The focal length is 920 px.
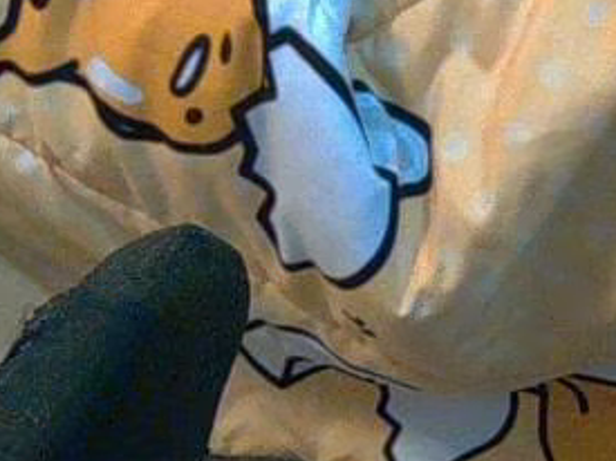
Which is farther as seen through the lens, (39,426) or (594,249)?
(594,249)

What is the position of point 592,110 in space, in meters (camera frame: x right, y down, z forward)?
(0.106, -0.045, 0.330)

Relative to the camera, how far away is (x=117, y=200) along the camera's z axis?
1.485ft

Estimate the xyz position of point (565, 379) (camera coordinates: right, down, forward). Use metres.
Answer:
(0.155, 0.090, 0.537)

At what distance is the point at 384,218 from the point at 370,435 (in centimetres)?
28.8

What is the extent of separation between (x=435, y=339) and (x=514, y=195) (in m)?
0.07

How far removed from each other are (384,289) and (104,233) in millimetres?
177

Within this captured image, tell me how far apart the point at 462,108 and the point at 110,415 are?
299mm

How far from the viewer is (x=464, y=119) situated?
13.90 inches

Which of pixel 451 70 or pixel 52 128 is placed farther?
pixel 52 128

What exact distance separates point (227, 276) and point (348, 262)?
26.5 centimetres

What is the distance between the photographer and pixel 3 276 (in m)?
0.53

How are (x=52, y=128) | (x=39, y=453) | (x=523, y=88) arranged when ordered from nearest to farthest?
(x=39, y=453) < (x=523, y=88) < (x=52, y=128)

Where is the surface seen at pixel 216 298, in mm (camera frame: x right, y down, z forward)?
(-9, 7, 94)

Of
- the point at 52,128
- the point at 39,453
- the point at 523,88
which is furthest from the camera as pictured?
the point at 52,128

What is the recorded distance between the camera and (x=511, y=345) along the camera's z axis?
1.303 feet

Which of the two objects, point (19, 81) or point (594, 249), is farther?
point (19, 81)

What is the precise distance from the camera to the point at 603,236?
1.181ft

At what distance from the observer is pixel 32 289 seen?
1.771ft

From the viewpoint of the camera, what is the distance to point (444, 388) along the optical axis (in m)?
0.45

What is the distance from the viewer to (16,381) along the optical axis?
0.07 meters

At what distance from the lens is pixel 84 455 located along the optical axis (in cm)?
6.9

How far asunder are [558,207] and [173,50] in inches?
6.58
